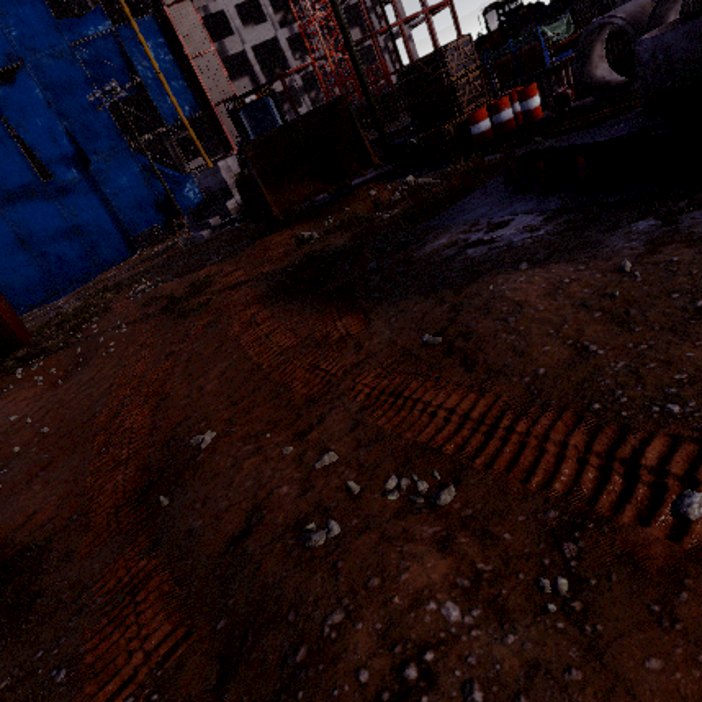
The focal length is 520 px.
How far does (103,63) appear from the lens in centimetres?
4853

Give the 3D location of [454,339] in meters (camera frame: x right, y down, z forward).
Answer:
(1.03, -0.08, 5.31)

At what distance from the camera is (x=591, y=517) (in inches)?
107

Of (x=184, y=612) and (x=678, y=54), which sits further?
(x=678, y=54)

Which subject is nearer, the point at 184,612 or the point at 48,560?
the point at 184,612

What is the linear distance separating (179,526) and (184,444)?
5.87 feet

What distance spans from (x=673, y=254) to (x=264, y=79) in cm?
5987

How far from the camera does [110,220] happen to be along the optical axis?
4912 centimetres

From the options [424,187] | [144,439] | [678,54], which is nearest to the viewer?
[144,439]

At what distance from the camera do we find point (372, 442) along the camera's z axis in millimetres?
4266

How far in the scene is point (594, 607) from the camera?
2.26 meters

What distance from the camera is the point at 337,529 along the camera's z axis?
323 cm

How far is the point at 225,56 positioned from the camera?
182 ft

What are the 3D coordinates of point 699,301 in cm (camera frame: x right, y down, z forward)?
(269, -35, 413)

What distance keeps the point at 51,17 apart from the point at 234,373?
51735 millimetres

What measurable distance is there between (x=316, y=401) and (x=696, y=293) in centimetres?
350

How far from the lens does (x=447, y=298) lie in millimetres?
6444

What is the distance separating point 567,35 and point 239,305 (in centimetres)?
2746

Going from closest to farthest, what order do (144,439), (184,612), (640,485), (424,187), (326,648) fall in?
(326,648) < (640,485) < (184,612) < (144,439) < (424,187)

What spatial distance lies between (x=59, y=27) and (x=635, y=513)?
56931 mm

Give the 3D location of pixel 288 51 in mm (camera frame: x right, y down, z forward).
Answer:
(-6407, -30255, 58694)

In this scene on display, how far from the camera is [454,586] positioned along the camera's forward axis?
249 centimetres

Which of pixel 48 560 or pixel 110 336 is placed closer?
pixel 48 560
